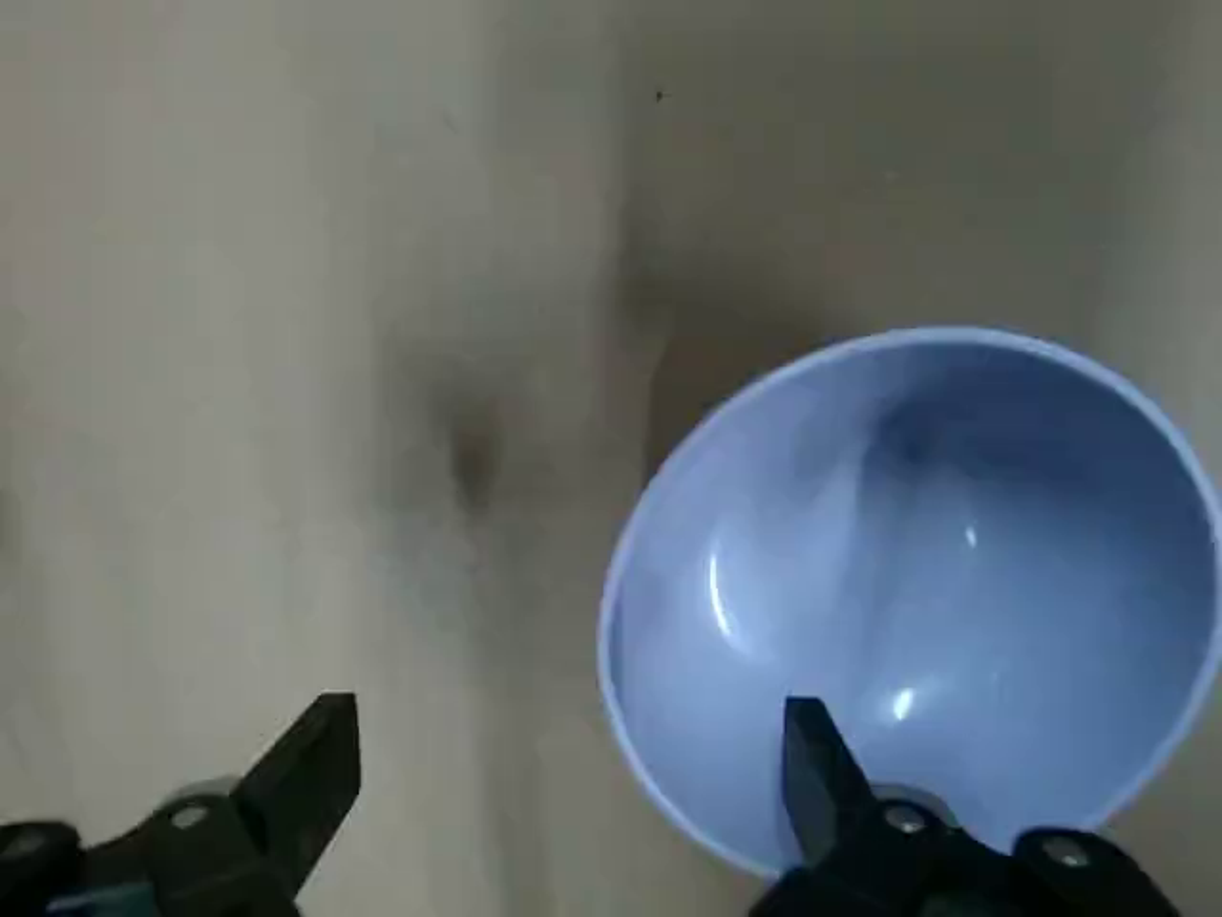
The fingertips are 61 millimetres off the work surface.
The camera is 198 millimetres above the work surface.
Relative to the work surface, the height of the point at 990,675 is 24 millimetres.
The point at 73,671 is 0 millimetres above the work surface.
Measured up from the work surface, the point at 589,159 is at 0 millimetres.
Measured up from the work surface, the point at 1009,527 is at 17 millimetres.
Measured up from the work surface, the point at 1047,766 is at 43 millimetres.
